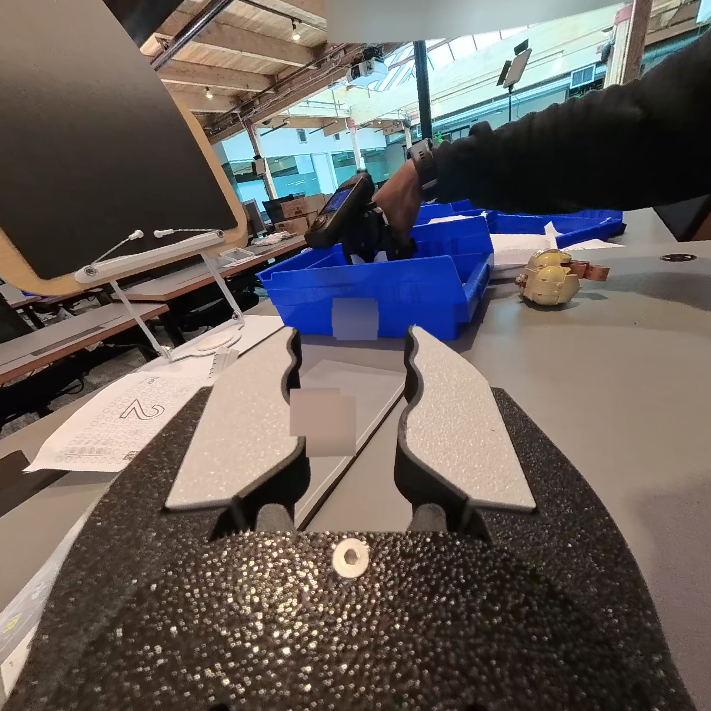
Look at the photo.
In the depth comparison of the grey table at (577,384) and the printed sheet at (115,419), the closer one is the grey table.
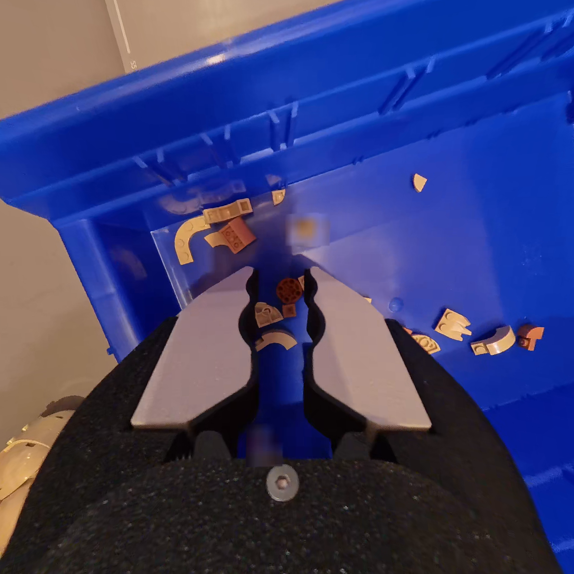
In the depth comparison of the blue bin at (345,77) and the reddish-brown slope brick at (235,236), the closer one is the blue bin.
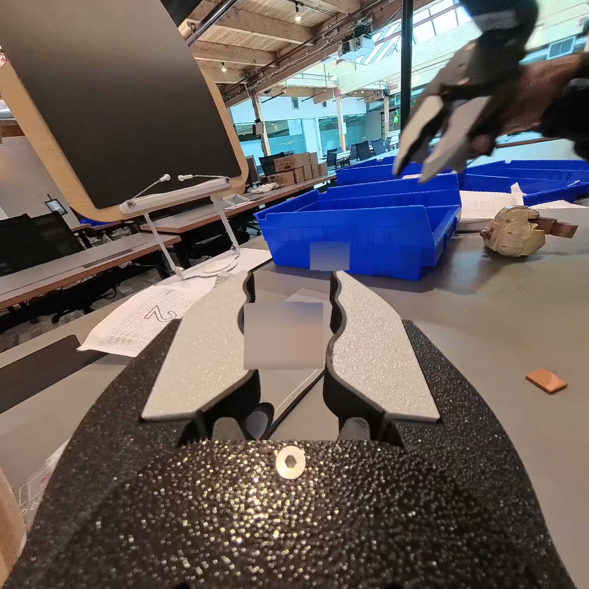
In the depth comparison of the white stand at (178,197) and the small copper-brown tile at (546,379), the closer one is the small copper-brown tile.
